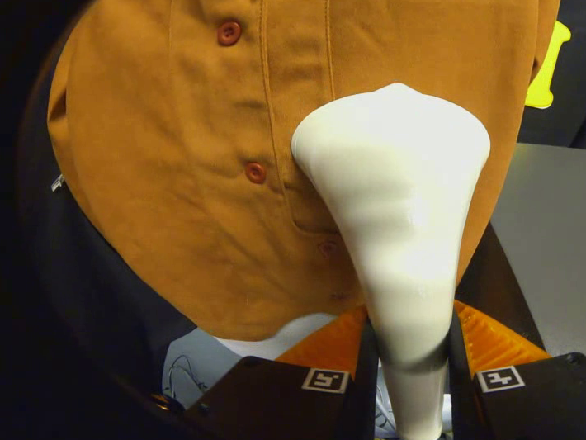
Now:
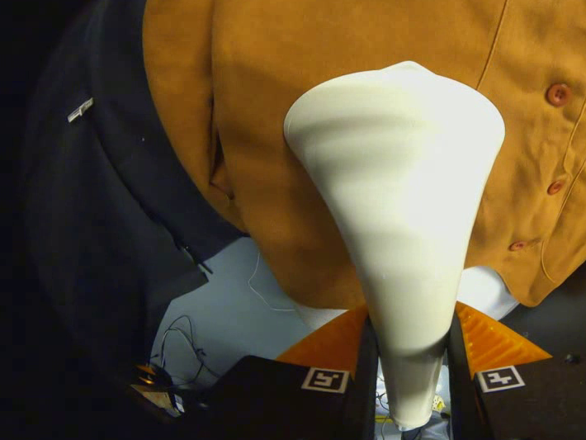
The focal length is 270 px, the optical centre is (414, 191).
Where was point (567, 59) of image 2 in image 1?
[234, 137]
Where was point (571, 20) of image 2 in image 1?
[219, 100]
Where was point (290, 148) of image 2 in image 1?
moved
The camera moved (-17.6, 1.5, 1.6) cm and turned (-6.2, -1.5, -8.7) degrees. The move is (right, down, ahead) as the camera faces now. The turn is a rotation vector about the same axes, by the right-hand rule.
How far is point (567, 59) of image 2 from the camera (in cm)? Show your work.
Match in image 1: (234, 137)
Lens distortion: too large to triangulate
Depth ≈ 11.1 cm
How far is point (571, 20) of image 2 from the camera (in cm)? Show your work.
Match in image 1: (219, 100)
Lens distortion: too large to triangulate
Depth ≈ 9.3 cm
